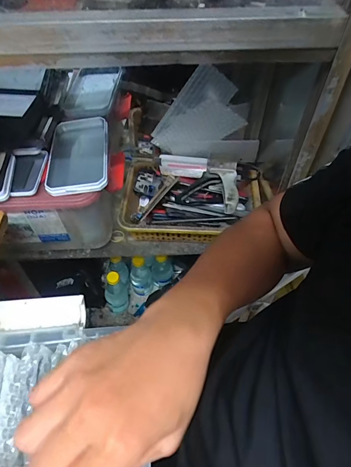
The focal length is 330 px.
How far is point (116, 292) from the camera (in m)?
0.90
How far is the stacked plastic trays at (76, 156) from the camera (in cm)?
55.4
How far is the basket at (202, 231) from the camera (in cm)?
63.5
